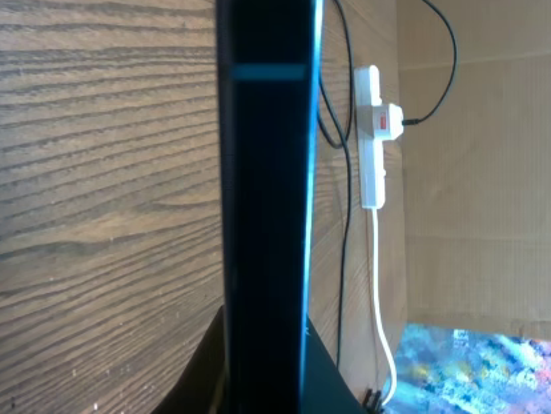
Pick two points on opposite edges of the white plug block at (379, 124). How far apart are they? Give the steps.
True span ≈ 20.2 cm
Opposite edges: (376, 68), (384, 203)
Span in the image = √((384 - 376)² + (203 - 68)²) = 135 px
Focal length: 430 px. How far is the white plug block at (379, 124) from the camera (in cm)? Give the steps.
Distance = focal length · true span / span in the image = 430 · 20.2 / 135 = 64.3 cm
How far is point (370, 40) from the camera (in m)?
0.70
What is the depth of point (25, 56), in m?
0.17
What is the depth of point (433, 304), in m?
1.01
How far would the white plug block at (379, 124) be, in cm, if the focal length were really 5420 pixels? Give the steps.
Distance = focal length · true span / span in the image = 5420 · 20.2 / 135 = 811.0 cm
